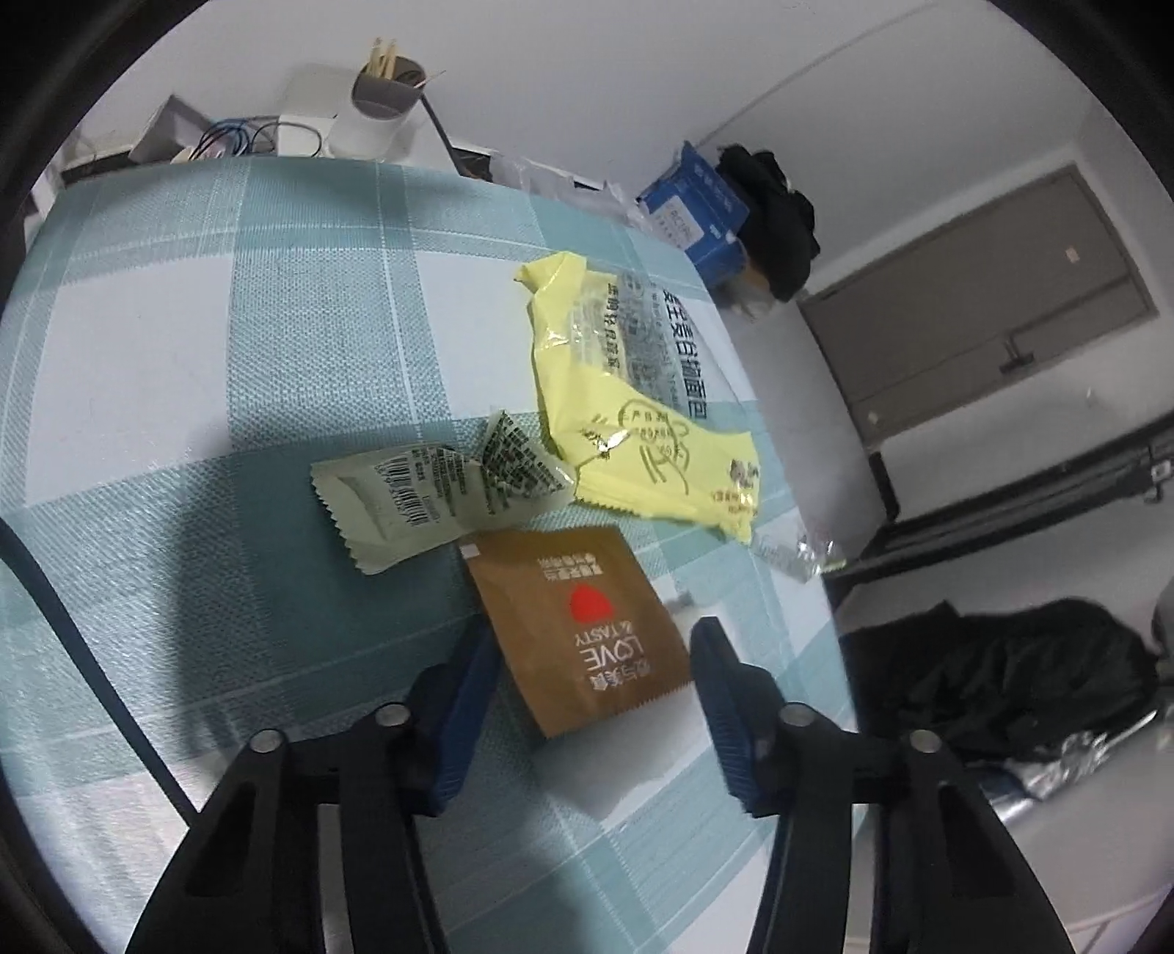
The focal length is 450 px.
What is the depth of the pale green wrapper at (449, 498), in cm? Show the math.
Physical span ≈ 2.8 cm
Endpoints: (434, 443), (461, 541)
Apparent span = √((461 − 434)² + (541 − 443)²) = 102 px
Depth = focal length × physical span ÷ apparent span = 450 × 2.8 ÷ 102 = 12.4 cm
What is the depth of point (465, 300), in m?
0.146
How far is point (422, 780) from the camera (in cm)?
6.4
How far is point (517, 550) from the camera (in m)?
0.126
